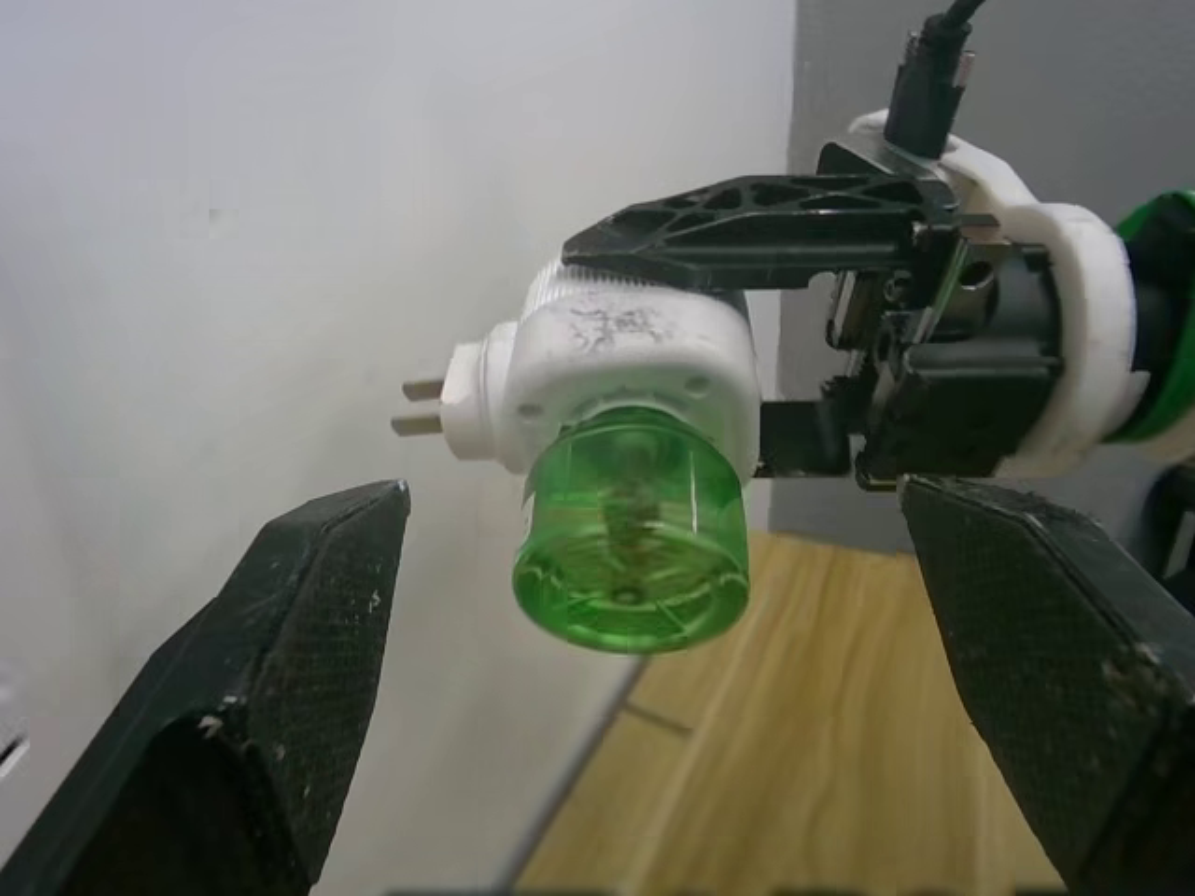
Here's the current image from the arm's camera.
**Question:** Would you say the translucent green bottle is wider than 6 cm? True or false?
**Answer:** False

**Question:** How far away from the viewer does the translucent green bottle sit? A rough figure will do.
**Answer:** Roughly 11 cm

